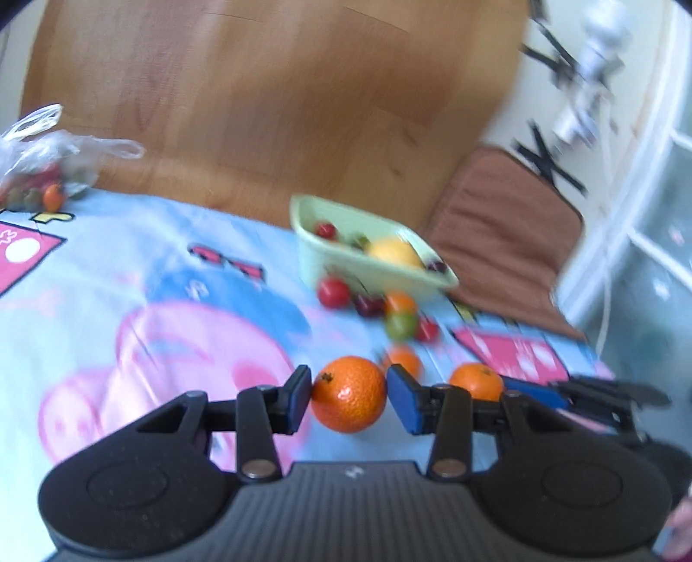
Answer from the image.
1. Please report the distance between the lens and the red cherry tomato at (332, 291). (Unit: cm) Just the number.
27
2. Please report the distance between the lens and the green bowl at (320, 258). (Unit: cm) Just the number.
27
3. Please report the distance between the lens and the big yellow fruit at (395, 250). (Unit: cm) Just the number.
31
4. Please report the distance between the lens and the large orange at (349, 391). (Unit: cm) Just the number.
14
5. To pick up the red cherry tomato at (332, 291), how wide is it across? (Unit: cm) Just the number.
3
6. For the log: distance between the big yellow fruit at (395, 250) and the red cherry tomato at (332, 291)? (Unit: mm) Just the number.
79
